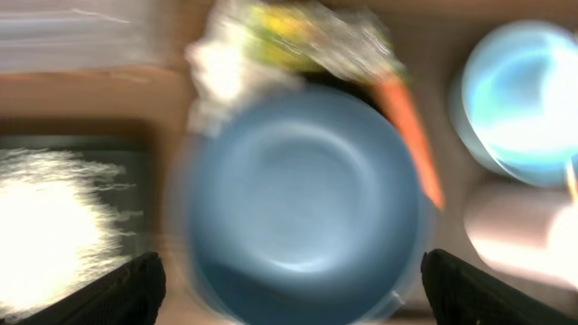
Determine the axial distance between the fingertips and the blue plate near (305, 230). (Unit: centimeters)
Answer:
14.8
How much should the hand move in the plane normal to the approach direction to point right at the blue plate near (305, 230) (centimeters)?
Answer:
right 1.4, then down 10.5
